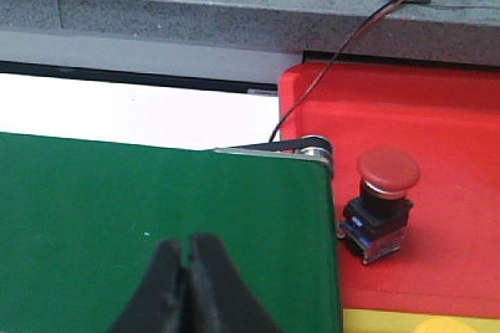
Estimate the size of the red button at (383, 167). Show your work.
Actual size ≈ 3.7 cm
Edges: (359, 157), (416, 180)
Size in pixels = √((416 - 359)² + (180 - 157)²) = 61 px
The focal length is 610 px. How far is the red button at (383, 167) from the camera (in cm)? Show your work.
Distance from the camera = focal length × actual size / size in pixels = 610 × 3.7 / 61 = 37.0 cm
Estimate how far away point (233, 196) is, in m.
0.37
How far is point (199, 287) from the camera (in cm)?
9.3
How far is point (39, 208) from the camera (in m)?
0.37
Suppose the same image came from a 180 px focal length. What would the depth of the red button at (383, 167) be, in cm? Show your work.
Distance from the camera = focal length × actual size / size in pixels = 180 × 3.7 / 61 = 10.9 cm
